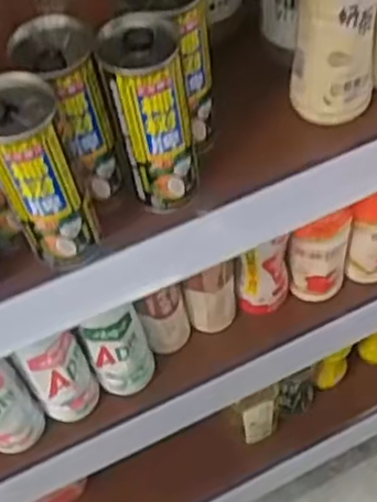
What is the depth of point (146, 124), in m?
0.470
